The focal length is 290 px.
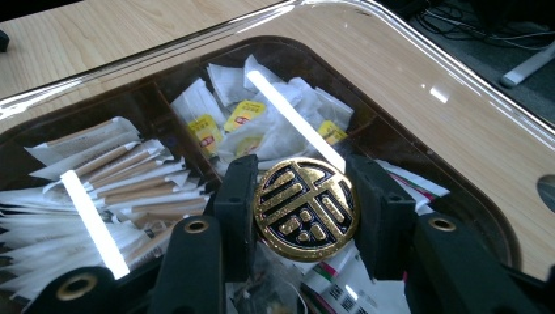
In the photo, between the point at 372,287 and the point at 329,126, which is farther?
the point at 329,126

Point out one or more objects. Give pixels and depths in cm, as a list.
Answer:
- lid [392,84]: 32.3 cm

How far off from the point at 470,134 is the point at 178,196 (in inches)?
11.22

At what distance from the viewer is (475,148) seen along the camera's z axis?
278mm

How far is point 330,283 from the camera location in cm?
15.8

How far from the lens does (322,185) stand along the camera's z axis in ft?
0.30

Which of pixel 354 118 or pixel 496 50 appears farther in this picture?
pixel 496 50

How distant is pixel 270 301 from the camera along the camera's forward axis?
145 mm

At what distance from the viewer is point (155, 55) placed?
0.33 metres

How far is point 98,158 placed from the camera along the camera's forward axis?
0.20 metres

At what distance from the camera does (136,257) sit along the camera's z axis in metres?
0.16

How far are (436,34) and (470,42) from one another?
0.554ft

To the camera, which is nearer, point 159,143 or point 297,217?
point 297,217

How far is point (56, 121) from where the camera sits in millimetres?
196

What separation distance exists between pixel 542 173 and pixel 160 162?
340mm

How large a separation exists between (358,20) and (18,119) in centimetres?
41.0

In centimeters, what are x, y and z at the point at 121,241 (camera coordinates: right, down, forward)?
(-8.8, 4.8, 15.9)

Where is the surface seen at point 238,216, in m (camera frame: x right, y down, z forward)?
(-0.010, 0.015, 0.071)
